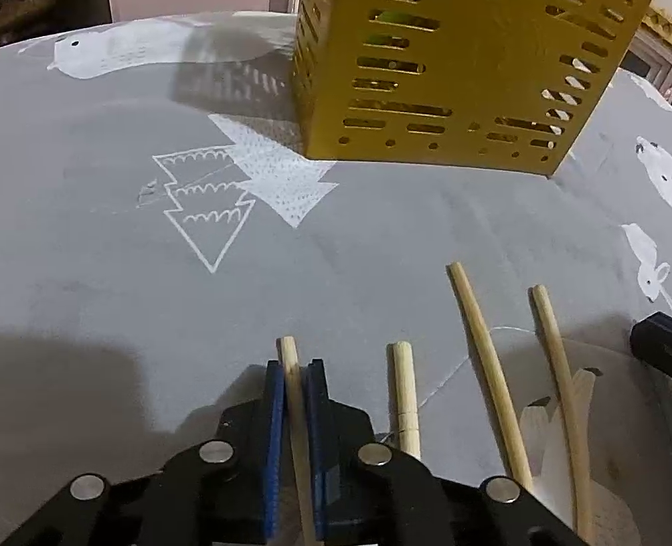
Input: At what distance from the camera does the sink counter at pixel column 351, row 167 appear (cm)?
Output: not in view
